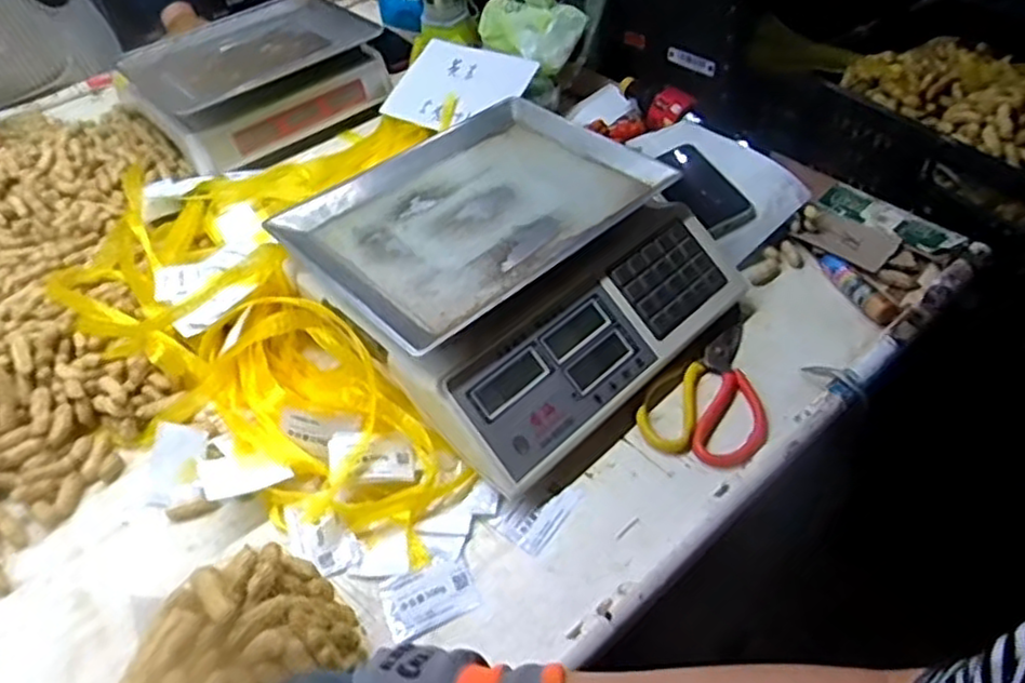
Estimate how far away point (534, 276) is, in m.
0.70
